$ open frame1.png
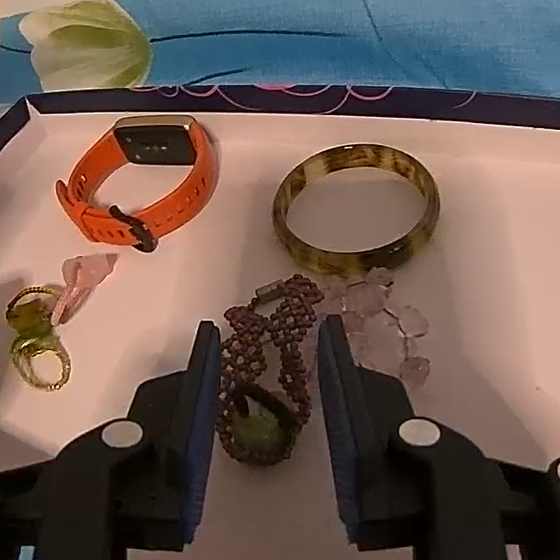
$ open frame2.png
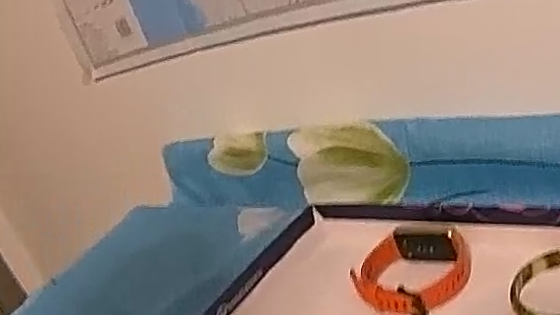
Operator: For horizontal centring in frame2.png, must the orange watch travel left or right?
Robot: Left.
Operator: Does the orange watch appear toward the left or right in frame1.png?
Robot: Left.
